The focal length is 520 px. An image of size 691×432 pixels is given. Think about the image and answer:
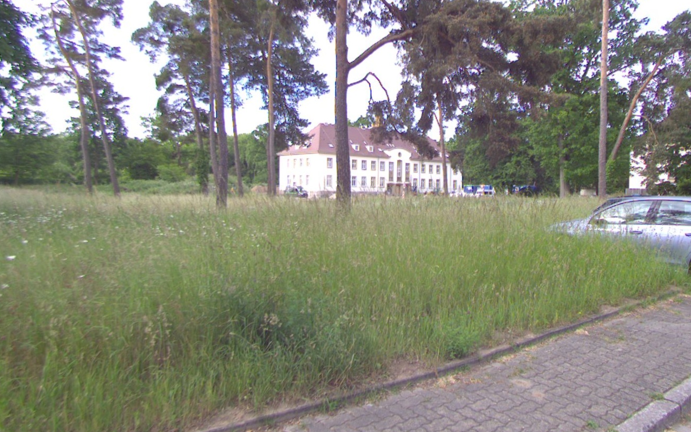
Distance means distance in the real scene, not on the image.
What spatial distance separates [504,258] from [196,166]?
49.2 metres

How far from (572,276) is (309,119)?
50.9 m

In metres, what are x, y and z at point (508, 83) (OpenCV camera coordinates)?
(3.63, -2.84, 11.30)

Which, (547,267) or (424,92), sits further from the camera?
(424,92)

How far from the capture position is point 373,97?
1568 centimetres

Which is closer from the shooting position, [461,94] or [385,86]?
[385,86]

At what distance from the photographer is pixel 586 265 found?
255 inches

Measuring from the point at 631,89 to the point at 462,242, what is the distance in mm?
56170

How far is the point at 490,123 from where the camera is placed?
13.2 metres

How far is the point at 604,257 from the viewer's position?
6828 mm

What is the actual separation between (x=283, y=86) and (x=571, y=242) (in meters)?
50.2

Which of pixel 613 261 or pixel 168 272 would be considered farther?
pixel 613 261

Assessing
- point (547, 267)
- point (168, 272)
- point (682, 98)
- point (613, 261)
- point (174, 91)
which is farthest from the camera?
point (174, 91)

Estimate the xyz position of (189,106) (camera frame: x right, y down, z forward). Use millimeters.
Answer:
(-15996, -10918, 55095)

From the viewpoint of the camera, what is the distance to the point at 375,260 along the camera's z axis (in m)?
5.09

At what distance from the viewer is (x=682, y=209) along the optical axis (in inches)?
372

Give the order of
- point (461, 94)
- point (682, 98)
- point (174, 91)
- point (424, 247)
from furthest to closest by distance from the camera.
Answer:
point (174, 91), point (682, 98), point (461, 94), point (424, 247)

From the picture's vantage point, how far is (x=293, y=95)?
55219mm

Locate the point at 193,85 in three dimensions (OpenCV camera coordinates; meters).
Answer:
(-15.92, -13.23, 56.03)

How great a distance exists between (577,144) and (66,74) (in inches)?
2013

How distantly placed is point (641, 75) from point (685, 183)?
78.0 ft

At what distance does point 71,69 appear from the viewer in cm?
4573

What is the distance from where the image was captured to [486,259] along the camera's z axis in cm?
555
